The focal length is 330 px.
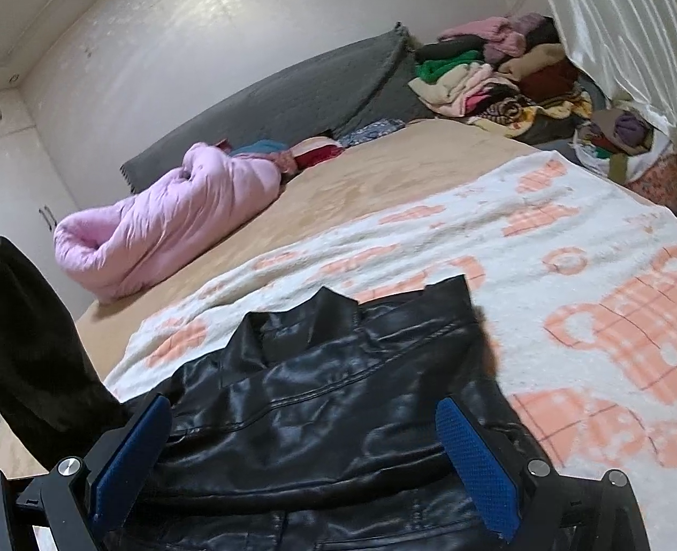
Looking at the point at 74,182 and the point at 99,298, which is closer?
the point at 99,298

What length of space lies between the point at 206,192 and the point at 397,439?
999 mm

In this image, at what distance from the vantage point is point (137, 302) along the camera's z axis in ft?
3.031

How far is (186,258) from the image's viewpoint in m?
1.006

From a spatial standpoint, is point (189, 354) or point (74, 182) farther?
point (74, 182)

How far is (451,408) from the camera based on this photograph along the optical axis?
102mm

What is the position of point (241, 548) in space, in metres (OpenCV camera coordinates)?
(-0.070, 0.210, 0.180)

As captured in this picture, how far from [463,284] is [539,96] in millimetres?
1550

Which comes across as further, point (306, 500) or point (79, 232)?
point (79, 232)

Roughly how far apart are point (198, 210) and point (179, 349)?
2.035 ft

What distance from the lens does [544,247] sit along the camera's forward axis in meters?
0.373

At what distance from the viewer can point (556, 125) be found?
1.205 metres

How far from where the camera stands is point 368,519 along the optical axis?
18.5 centimetres

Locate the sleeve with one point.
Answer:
[2,330]

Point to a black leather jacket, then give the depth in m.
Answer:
(307, 437), 0.247 m

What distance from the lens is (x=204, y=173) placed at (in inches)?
39.93

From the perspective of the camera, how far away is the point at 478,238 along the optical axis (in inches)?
17.88

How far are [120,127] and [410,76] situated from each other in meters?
2.105

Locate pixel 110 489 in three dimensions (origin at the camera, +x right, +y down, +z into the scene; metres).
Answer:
(-0.057, 0.054, 0.055)
